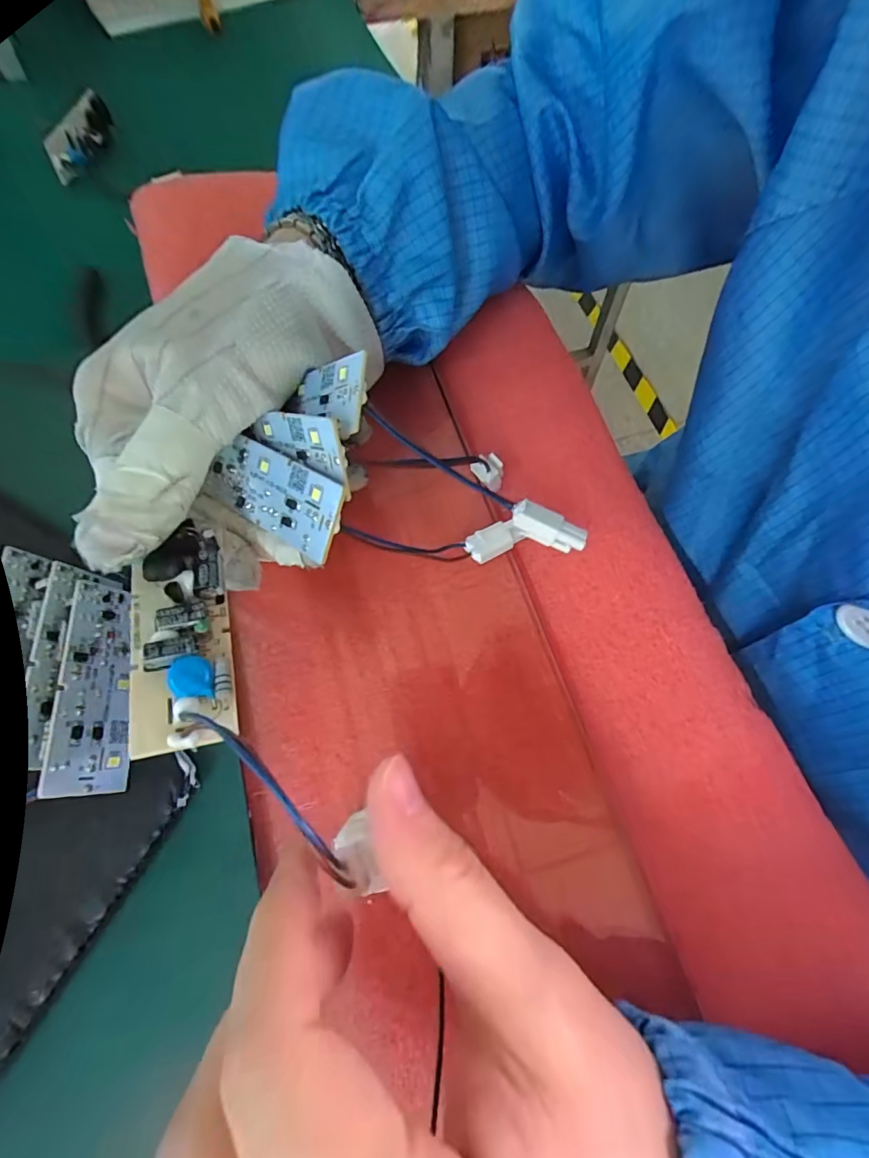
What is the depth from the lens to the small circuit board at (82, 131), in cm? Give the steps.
Opposite edges: (107, 106), (53, 169)
Actual size across the view ≈ 5.5 cm
Size in pixels = √((107 − 53)² + (169 − 106)²) = 83 px
Focal length ≈ 490 px
Depth = focal length × actual size / size in pixels = 490 × 5.5 / 83 = 32.5 cm
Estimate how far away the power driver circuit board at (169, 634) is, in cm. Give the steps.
Opposite edges: (201, 526), (132, 759)
Actual size across the view ≈ 6.5 cm
Size in pixels = √((201 − 132)² + (759 − 526)²) = 243 px
Depth = focal length × actual size / size in pixels = 490 × 6.5 / 243 = 13.1 cm
